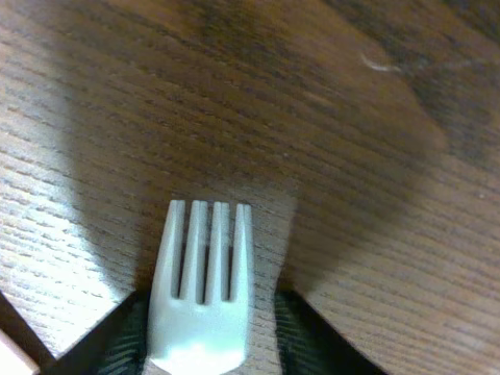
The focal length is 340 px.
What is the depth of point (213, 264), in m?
0.081
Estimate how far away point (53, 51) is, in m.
0.065
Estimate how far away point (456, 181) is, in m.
0.079
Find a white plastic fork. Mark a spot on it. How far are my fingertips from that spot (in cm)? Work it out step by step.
Where the fingertips would meet: at (204, 307), depth: about 9.5 cm
White plastic fork: at (199, 323), depth: about 8.0 cm
Forward = object depth - fingertip depth = 8.0 - 9.5 = -1.5 cm
Right of the fingertips: about -0.1 cm
Down from the fingertips: about -0.2 cm
Straight-line distance = sqrt(forward^2 + right^2 + down^2) = sqrt((-1.5)^2 + (-0.1)^2 + (-0.2)^2) = 1.5 cm
